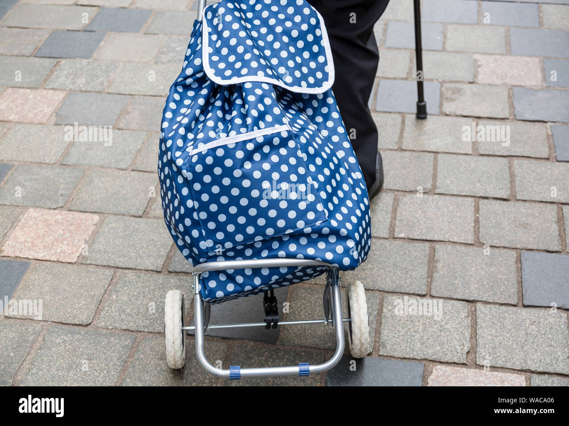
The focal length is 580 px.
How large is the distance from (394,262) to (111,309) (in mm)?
1116

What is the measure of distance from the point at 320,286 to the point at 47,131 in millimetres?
1711

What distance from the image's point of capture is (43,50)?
357 cm

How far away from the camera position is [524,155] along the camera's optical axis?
271cm

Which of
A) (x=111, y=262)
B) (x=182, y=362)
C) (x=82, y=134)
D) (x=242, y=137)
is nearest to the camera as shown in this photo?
(x=242, y=137)

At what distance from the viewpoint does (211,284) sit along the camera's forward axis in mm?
1642

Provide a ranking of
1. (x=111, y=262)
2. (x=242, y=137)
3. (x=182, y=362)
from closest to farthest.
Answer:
1. (x=242, y=137)
2. (x=182, y=362)
3. (x=111, y=262)

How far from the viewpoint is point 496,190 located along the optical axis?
2.56 meters

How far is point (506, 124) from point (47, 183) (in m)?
2.25

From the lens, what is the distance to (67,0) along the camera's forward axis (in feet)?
13.1

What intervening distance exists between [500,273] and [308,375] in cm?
89

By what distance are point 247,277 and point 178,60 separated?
2.18m

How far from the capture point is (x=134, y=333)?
2.11m

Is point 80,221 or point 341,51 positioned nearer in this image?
point 341,51

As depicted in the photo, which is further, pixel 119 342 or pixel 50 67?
pixel 50 67

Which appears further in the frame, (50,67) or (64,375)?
(50,67)

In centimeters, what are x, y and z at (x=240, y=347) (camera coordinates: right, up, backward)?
(-16, -48, -206)

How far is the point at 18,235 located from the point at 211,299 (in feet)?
4.11

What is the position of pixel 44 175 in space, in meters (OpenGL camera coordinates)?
(-1.14, 0.18, -2.76)

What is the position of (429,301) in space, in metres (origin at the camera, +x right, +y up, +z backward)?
(0.54, -0.33, -2.16)

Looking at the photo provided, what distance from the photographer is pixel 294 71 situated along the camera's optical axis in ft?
5.58

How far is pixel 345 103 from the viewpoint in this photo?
88.3 inches

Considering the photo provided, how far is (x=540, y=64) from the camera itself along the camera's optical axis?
10.6 ft
